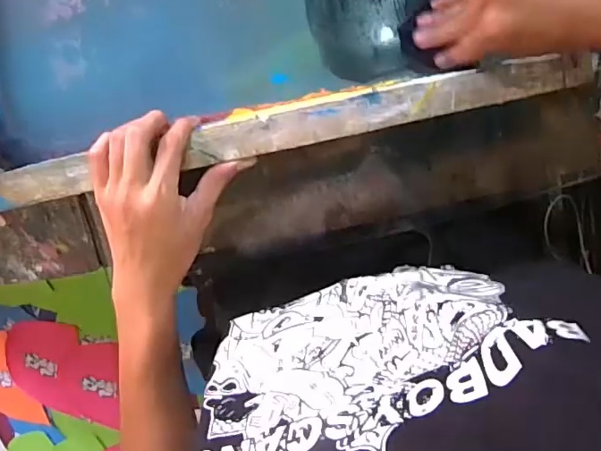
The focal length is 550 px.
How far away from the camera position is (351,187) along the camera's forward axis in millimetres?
615

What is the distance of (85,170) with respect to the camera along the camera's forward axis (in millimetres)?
412

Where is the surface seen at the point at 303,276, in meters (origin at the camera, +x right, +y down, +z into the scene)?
(0.003, 0.055, 0.596)

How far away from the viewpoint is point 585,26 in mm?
314

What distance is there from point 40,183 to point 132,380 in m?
0.176

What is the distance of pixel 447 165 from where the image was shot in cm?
49.3

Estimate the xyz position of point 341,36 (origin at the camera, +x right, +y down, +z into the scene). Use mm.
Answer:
(33, -151, 424)

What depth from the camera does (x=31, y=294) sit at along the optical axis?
1.169 metres

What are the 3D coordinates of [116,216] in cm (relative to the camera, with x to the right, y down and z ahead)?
(-13.6, -0.3, 39.3)

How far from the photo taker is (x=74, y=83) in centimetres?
42.8

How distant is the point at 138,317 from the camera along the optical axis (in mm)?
417

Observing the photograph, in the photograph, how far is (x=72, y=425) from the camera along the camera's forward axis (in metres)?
1.259

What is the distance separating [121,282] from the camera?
16.47 inches
